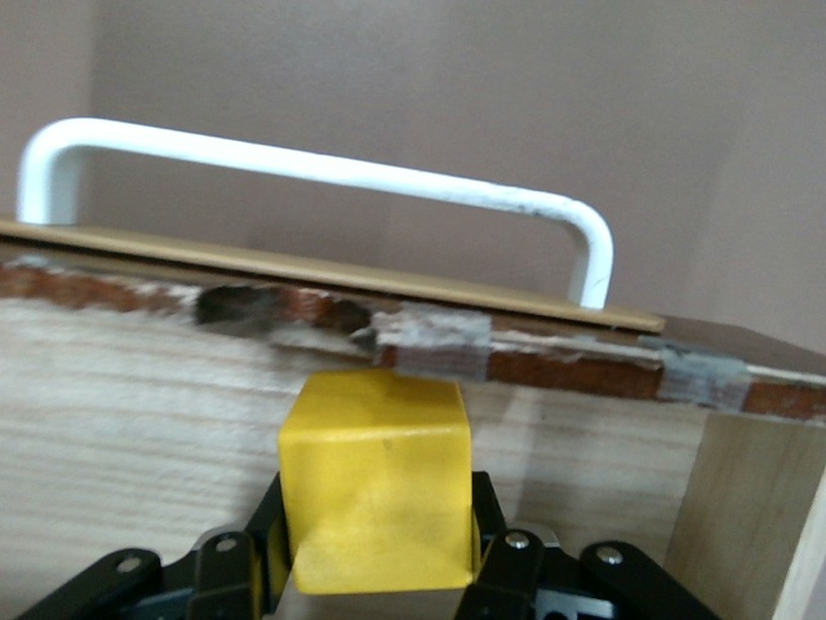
Prompt: If I poke the left side of the white handle, as seen in the image, does it move closer to the yellow block seen at <374, 442>?
Response: yes

Prompt: After releasing the yellow block seen at <374, 442>, which way in the camera image should the wrist move to get to the white handle, right or left?
Response: left

